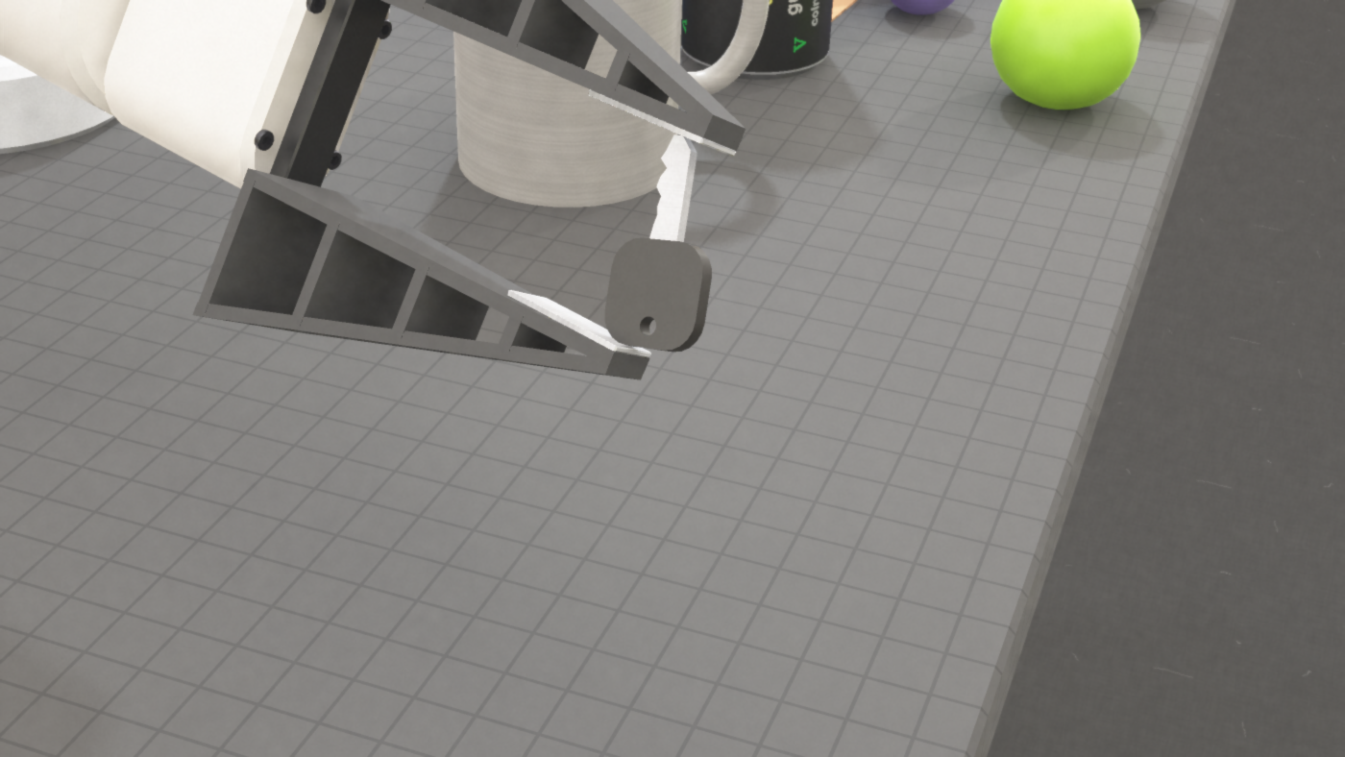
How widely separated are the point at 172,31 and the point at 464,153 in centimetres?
25.0

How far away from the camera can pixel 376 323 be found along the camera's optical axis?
422 mm

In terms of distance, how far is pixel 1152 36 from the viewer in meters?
0.83

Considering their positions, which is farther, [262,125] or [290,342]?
[290,342]

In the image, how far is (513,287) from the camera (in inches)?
15.69

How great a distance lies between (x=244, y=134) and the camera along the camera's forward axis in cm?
41.7

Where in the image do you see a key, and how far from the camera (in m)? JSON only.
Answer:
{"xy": [662, 269], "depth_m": 0.368}

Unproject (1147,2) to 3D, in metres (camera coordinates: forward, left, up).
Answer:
(0.845, -0.224, 0.177)

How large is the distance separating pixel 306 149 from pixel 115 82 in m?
0.06

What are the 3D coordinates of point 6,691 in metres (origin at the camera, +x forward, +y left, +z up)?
(0.436, 0.162, -0.076)

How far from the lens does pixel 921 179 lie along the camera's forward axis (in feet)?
2.28

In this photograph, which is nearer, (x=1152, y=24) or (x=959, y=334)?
(x=959, y=334)

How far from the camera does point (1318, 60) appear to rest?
3.24 meters

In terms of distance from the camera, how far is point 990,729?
0.46 m

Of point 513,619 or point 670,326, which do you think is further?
point 513,619

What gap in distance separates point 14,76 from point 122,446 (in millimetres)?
218

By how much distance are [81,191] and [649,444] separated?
265mm

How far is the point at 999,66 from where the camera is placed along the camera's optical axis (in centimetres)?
74.7
